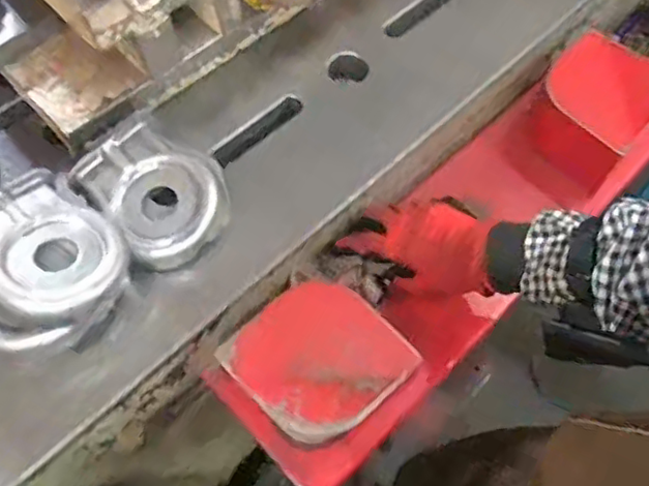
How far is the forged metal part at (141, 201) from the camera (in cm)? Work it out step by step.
Opposite edges: (110, 134), (208, 247)
Physical size: about 13.2 cm
Apparent size = sqrt((208 - 110)^2 + (247 - 134)^2) = 150 px
Focal length: about 650 px
Depth = focal length * physical size / apparent size = 650 * 13.2 / 150 = 57.2 cm
